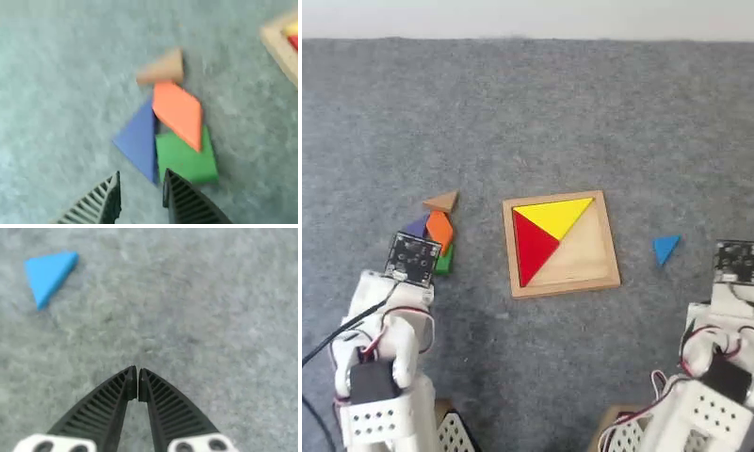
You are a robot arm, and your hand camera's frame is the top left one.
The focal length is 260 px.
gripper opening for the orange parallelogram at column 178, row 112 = 27 mm
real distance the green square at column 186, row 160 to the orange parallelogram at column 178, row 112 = 33 mm
